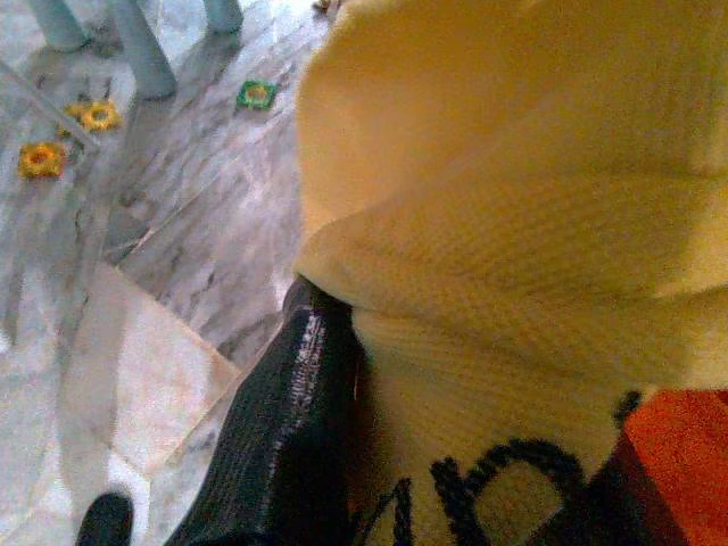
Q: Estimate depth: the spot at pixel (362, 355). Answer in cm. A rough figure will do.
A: about 7 cm
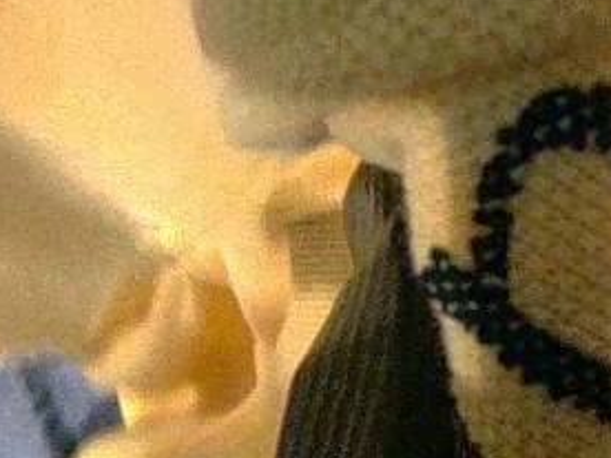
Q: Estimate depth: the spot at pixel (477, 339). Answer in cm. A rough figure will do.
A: about 6 cm
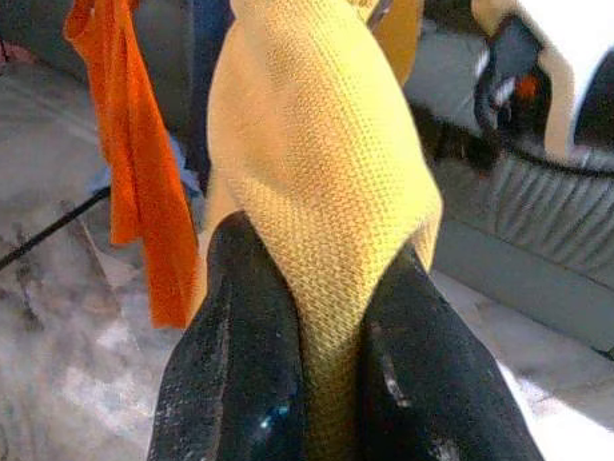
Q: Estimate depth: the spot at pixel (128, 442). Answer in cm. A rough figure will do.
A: about 86 cm
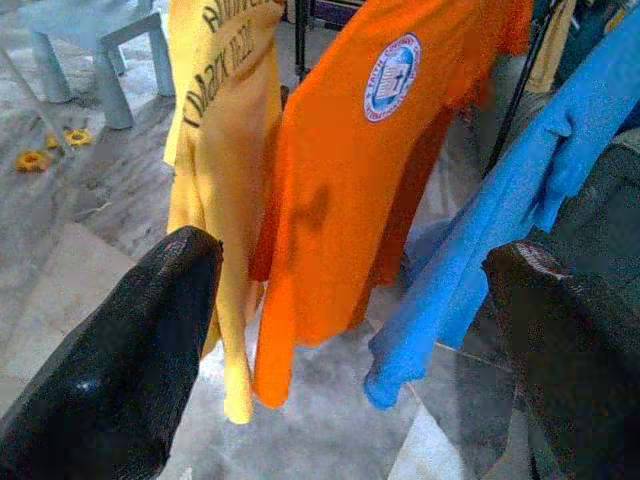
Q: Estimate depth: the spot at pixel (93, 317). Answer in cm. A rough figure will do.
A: about 6 cm
